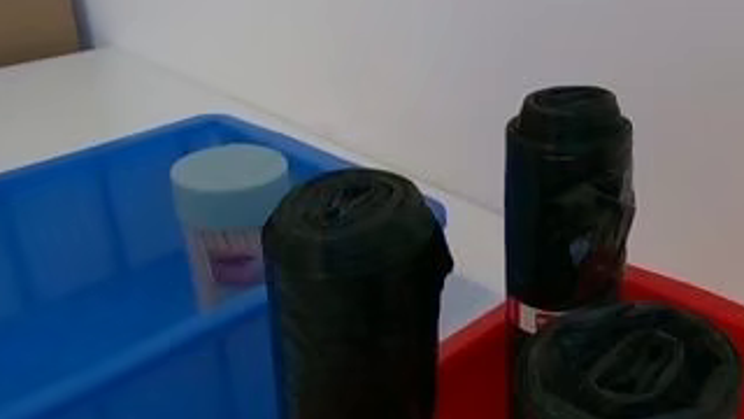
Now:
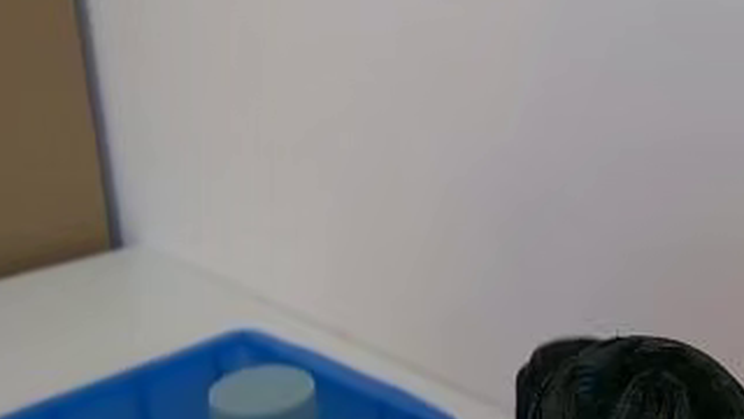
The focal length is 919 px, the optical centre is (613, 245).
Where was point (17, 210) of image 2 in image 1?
out of view
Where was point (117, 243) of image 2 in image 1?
[86, 44]
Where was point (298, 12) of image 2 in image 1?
out of view
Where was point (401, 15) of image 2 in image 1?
out of view
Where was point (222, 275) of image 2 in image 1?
[198, 76]
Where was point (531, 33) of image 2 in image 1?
out of view
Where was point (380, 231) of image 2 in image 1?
[363, 19]
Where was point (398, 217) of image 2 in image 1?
[383, 2]
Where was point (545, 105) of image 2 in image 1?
out of view
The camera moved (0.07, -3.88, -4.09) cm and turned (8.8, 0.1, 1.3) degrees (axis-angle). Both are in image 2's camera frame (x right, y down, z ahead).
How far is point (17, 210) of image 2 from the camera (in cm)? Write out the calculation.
Same point in image 1: out of view, so can't triangulate
Estimated depth: about 75.7 cm
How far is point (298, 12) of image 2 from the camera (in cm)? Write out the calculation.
Same point in image 1: out of view, so can't triangulate
Estimated depth: about 60.4 cm
